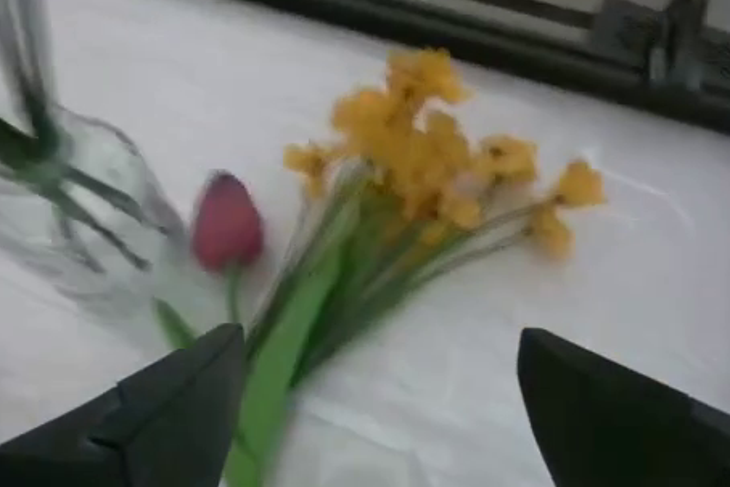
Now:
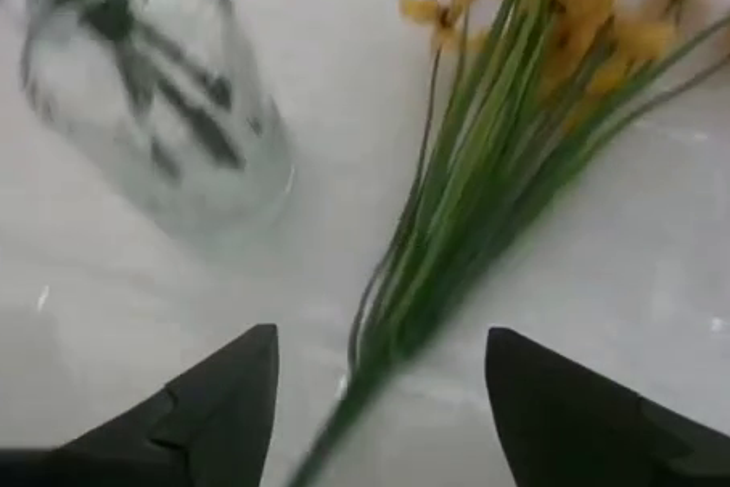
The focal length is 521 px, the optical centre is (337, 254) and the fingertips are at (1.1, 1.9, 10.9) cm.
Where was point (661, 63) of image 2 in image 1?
[472, 231]
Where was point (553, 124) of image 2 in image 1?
[390, 262]
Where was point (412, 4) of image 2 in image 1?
[295, 154]
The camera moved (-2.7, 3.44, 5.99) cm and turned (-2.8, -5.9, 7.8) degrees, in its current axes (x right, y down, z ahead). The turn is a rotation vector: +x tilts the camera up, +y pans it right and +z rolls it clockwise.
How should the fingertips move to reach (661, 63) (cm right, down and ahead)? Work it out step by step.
Match in image 1: (472, 231)
Lens distortion: small
Without the rotation = (472, 231) rotated by (2.8, 5.9, -7.8) degrees = (525, 182)
Parallax in x = 525 - 661 = -136 px
Pixels from centre = 525 - 337 = 188 px
Depth = (focal length * move right - pixels from centre * move ahead) / parallax = (521 * (-2.7) - 188 * 5.99) / (-136) = (-1406.7 - 1126.12) / (-136) = -2532.82 / (-136) = 18.6 cm
Right of the camera: about 11.7 cm
Down from the camera: about -6.9 cm
From the fingertips = (right, down, depth) - fingertips = (11.7, -6.9, 18.6) - (1.1, 1.9, 10.9) = (10.6, -8.8, 7.7) cm
Between the fingers? no
